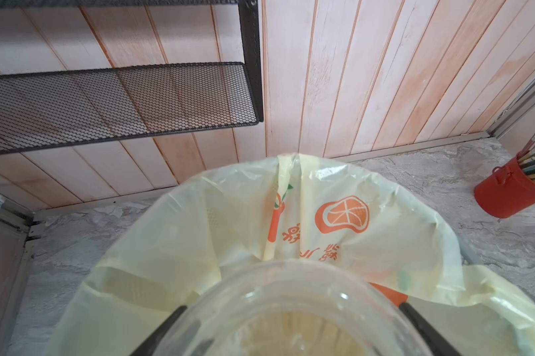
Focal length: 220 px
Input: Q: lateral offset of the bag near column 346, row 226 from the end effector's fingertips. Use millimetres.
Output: 48 millimeters to the right
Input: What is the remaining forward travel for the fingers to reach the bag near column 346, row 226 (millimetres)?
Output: 118 millimeters
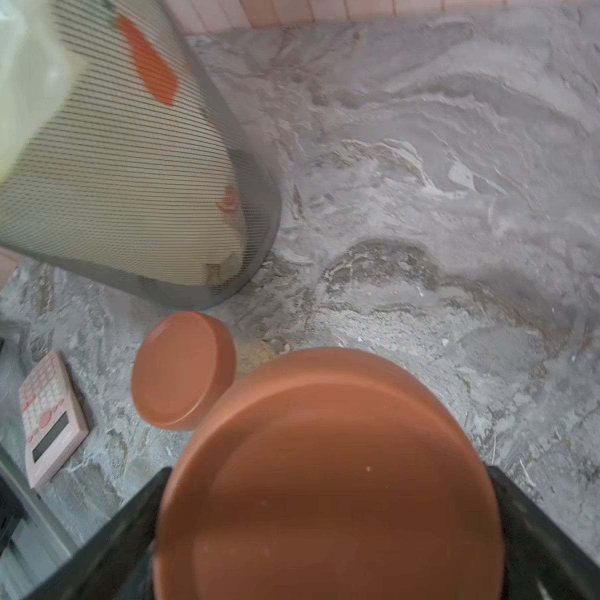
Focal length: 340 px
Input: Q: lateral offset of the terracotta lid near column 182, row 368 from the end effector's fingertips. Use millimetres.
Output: 112 millimeters to the left
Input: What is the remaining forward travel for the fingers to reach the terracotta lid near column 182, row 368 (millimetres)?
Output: 137 millimeters
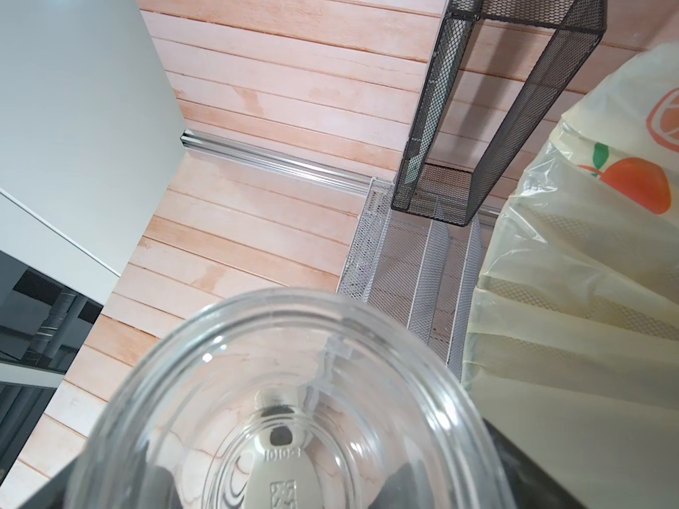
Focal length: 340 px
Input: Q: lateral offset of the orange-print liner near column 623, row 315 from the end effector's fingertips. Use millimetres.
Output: 266 millimeters to the right
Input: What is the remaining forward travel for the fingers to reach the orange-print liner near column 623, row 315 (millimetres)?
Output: 167 millimeters
